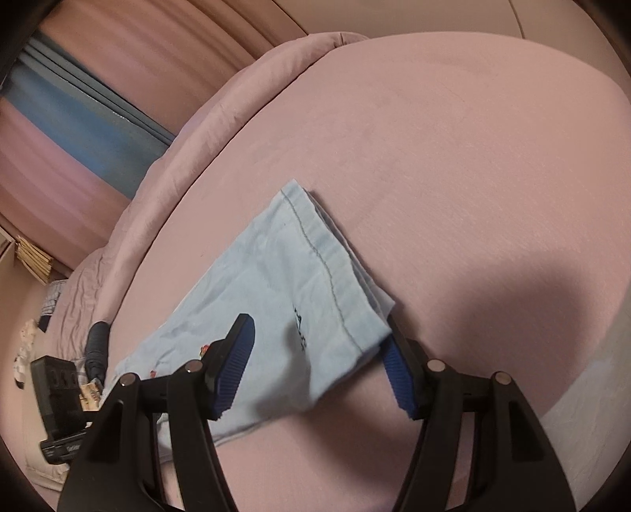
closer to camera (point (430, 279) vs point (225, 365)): Point (225, 365).
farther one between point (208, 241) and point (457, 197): Point (208, 241).
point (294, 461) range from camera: 0.098 m.
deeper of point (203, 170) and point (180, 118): Point (180, 118).
